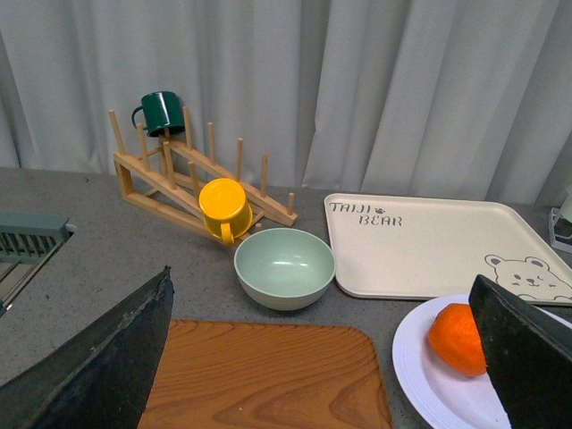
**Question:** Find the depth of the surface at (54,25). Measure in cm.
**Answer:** 61.1cm

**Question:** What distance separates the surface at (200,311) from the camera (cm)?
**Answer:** 46.7cm

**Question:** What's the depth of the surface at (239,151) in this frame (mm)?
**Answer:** 626mm

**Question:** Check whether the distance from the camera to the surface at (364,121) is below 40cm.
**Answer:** no

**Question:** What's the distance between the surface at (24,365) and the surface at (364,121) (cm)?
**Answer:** 63.2cm

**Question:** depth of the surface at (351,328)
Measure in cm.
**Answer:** 45.1cm

